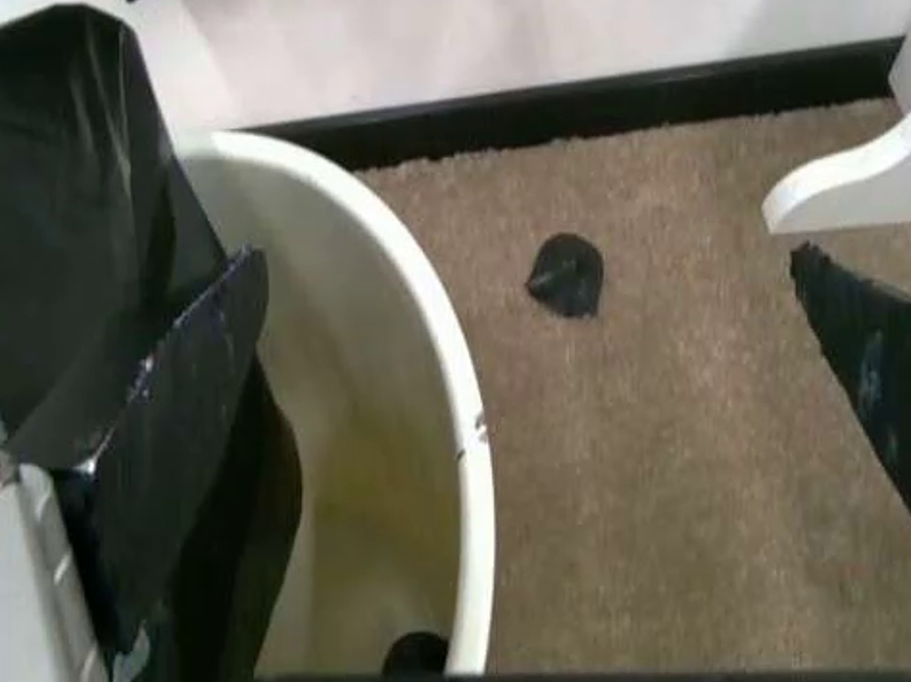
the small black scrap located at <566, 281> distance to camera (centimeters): 54.2
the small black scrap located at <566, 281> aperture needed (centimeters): 5.9
